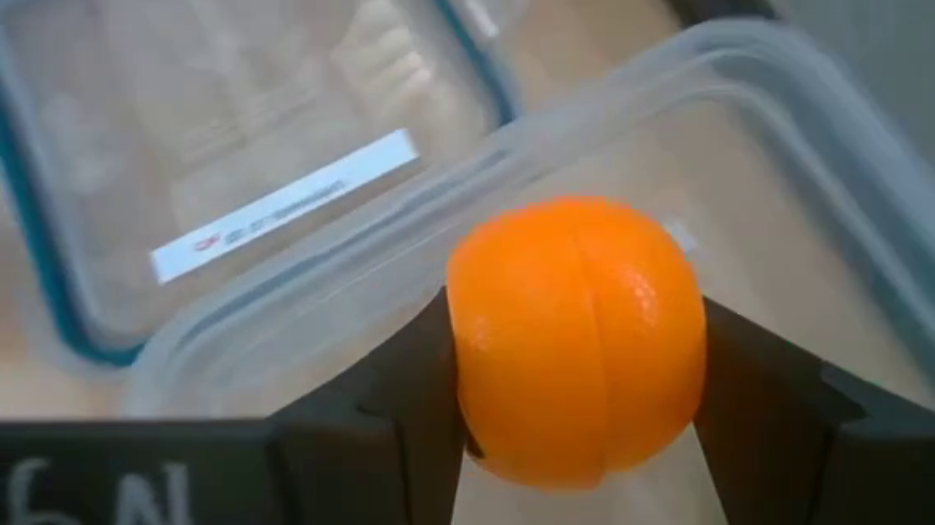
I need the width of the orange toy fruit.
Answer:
0.041 m wide.
